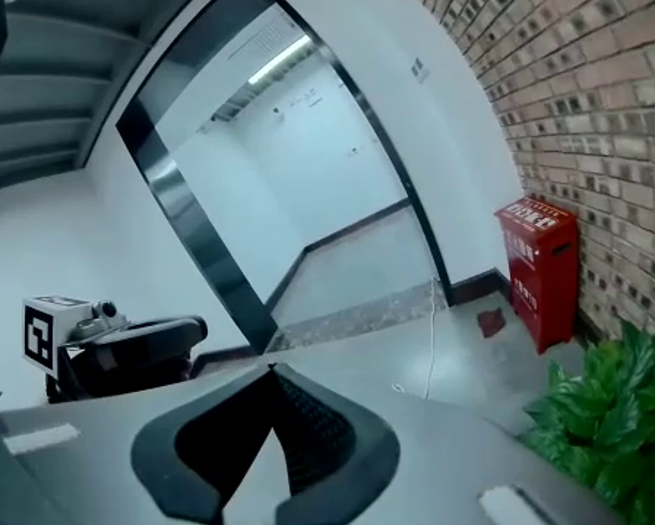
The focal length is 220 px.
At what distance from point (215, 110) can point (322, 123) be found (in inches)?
79.30

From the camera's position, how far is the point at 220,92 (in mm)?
2042

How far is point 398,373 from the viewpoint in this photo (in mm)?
1220

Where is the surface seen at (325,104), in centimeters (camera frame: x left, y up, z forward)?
(-7.8, 285.4, 357.5)

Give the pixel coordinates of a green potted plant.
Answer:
(625, 414)

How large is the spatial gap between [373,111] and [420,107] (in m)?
0.250

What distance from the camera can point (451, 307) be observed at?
147.5cm

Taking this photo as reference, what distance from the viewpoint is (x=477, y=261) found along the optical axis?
1.336 m

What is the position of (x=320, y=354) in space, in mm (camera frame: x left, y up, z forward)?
(33, -717, 1676)

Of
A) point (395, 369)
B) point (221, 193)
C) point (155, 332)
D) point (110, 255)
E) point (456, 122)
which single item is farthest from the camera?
point (221, 193)

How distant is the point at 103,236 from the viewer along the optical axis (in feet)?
4.968

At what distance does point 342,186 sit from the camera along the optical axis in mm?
4110

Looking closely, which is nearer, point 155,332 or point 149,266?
point 155,332

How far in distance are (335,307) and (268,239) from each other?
1.817 metres

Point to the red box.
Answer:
[537,269]

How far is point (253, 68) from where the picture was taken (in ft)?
6.524

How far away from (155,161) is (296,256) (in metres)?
2.875

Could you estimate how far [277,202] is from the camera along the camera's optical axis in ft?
14.104

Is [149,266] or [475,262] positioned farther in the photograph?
[149,266]
